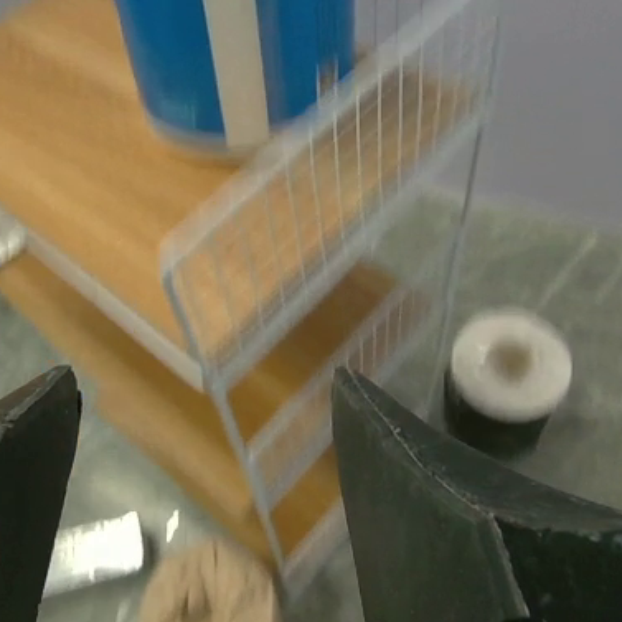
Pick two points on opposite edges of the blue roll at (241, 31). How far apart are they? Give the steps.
Actual size ≈ 9.9 cm
Edge pixels: (122, 31), (352, 31)
Size in the image = 352 - 122 = 230 px
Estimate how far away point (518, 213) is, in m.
0.777
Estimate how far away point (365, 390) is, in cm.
12.4
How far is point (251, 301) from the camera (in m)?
0.256
